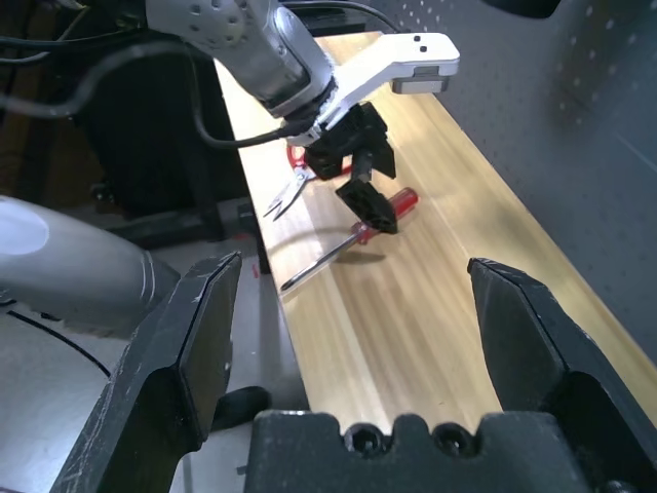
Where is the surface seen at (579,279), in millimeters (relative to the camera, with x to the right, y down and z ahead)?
(249, 32, 387)

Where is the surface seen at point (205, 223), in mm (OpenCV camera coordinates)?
(-300, -62, 1066)

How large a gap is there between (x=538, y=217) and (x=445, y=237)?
10.8cm

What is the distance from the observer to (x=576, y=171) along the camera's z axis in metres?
0.371

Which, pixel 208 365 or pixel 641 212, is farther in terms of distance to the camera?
pixel 641 212

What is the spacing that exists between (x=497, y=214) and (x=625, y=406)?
399 millimetres

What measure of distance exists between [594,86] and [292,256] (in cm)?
30.0

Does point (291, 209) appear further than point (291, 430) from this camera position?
Yes

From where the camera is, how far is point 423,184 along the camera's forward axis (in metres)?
0.461

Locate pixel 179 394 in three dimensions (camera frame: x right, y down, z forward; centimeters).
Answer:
(-2.8, 2.9, 7.9)

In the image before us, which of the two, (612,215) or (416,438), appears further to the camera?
(612,215)

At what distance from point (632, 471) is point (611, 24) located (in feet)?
1.206

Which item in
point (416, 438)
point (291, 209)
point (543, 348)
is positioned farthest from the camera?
point (291, 209)

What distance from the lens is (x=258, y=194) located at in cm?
44.1

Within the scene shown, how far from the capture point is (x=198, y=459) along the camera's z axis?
0.816 m

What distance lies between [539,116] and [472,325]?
219 millimetres

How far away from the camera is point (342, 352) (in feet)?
1.119

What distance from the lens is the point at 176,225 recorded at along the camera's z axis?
3.461ft

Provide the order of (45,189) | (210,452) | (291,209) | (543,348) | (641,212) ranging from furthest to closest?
(45,189) → (210,452) → (291,209) → (641,212) → (543,348)

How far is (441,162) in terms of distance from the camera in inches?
19.07

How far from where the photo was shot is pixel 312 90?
11.25 inches

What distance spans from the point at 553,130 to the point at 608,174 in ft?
0.231

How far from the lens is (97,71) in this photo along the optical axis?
808mm
